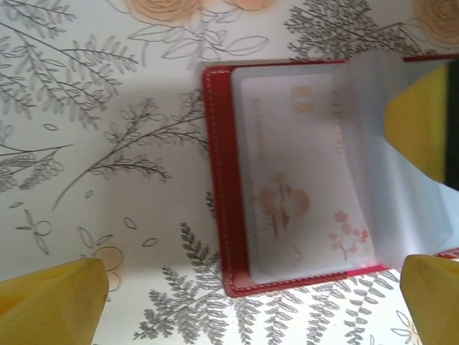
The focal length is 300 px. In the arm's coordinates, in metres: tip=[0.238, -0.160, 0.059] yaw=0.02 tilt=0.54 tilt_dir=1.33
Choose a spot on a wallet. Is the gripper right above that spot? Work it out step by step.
Wallet: at (320, 203)
Spot straight below the gripper: (241, 243)
Error right in the image: about 0.036 m
Error up in the image: about 0.017 m
Image right, in the arm's axes = (cos(yaw), sin(yaw)) = (cos(0.02), sin(0.02)) = (1.000, 0.020)
Image up, in the arm's axes = (-sin(yaw), cos(yaw)) = (-0.020, 1.000)
Move = error right * image right + error up * image up = 0.036 * (1.000, 0.020) + 0.017 * (-0.020, 1.000) = (0.036, 0.018) m
New position = tip + move = (0.238, -0.160) + (0.036, 0.018) = (0.274, -0.142) m
Distance to move = sqrt(0.036^2 + 0.018^2) = 0.040 m
Lined up (within 0.02 m)? 0.040 >= 0.02, so no
